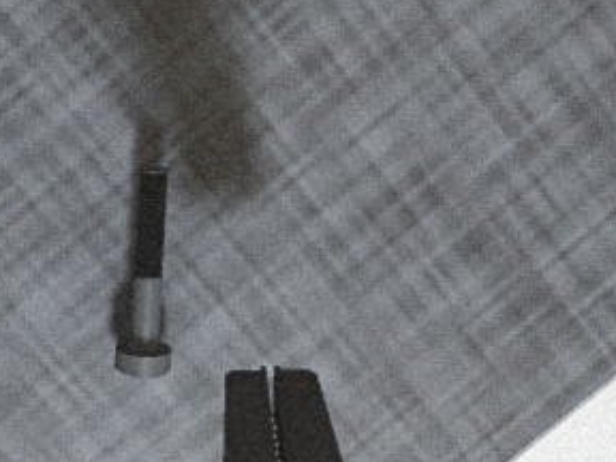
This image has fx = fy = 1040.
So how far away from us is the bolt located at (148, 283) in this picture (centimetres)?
roughly 14cm
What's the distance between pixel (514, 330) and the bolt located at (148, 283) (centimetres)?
roughly 5cm
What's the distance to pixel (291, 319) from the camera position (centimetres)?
roughly 15cm
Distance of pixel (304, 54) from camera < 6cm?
no
